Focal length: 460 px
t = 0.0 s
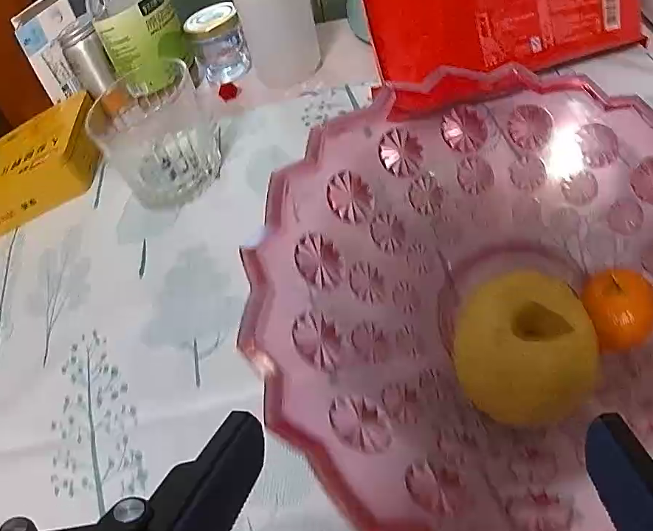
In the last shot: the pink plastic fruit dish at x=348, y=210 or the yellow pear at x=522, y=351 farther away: pink plastic fruit dish
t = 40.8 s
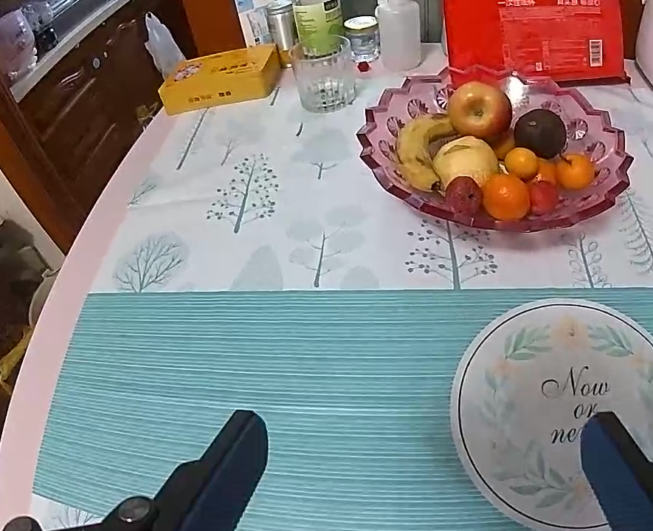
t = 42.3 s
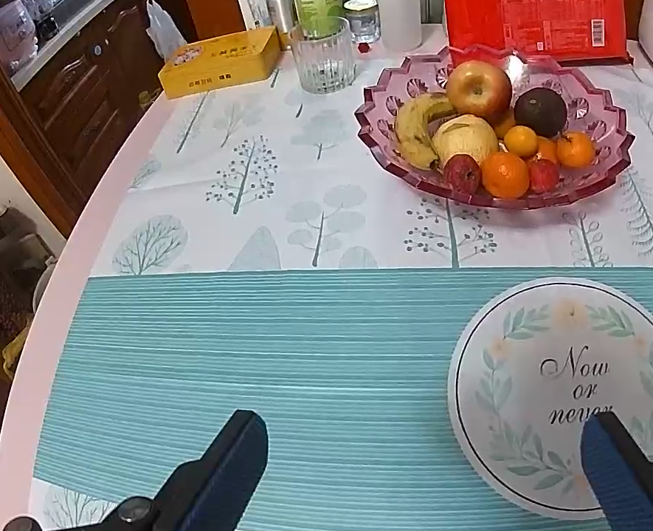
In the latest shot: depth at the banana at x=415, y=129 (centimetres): 41.7
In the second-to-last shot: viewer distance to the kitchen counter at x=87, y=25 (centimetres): 130.8
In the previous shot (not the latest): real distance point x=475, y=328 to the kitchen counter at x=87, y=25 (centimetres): 166.5
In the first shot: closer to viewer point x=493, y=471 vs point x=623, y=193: point x=493, y=471
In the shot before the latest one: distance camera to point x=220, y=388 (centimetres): 37.5
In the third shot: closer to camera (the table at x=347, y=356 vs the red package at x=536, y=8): table
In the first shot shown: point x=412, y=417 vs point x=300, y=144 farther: point x=300, y=144
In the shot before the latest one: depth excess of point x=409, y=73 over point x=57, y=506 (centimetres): 31.4
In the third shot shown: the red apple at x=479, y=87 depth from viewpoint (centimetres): 41.2
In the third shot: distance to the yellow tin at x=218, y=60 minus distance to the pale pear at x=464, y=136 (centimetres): 23.5
